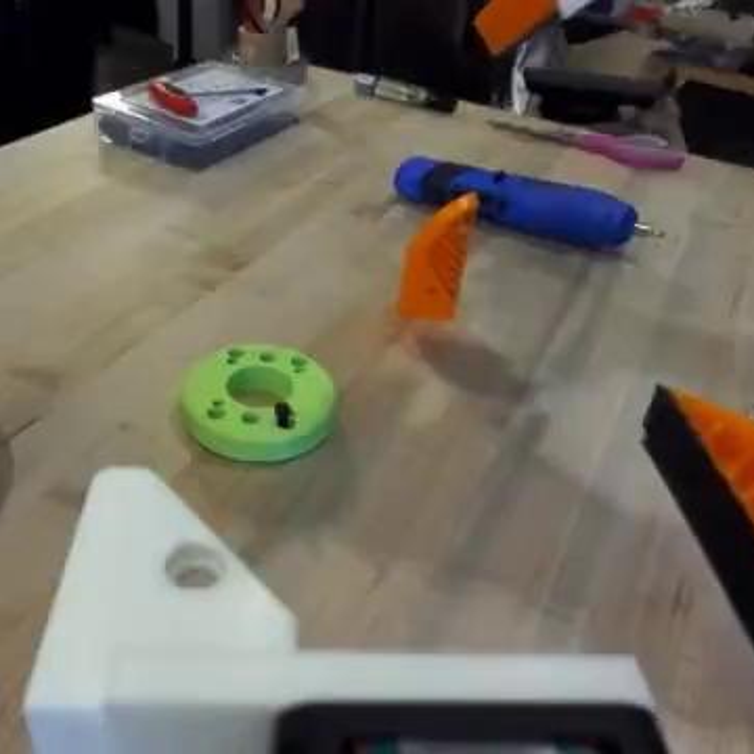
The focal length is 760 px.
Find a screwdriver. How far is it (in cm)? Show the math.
Position in the image: (577, 216)
Edge pixels: (397, 173), (660, 235)
Size in the image = √((660 - 397)² + (235 - 173)²) = 270 px
Real size ≈ 24.0 cm
Distance = focal length × real size / size in the image = 760 × 24.0 / 270 = 67.6 cm
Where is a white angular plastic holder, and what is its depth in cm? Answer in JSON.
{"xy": [170, 667], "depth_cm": 8.7}
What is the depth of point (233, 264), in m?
0.58
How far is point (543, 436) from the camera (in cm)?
44.7
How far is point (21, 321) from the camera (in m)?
0.51
